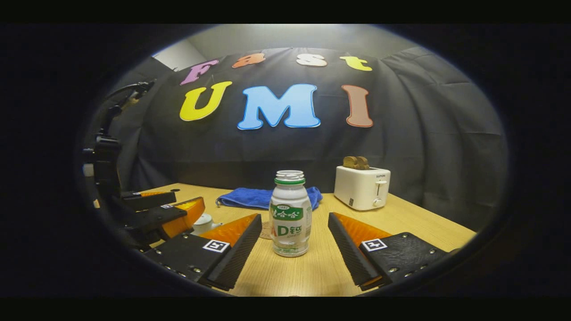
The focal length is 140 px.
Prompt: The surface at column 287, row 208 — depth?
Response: 17.9 centimetres

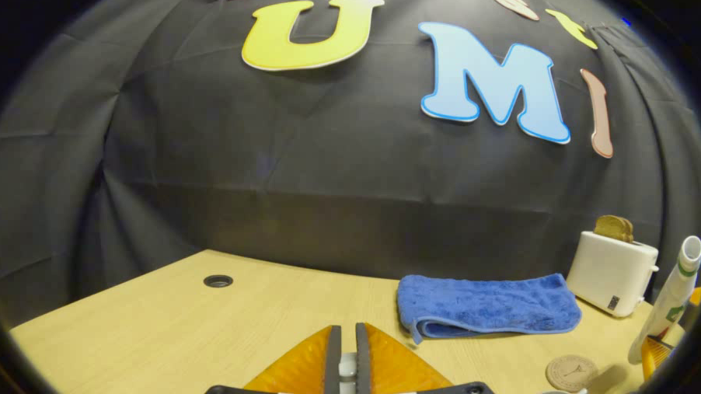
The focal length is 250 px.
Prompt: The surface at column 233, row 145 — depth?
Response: 54.3 centimetres

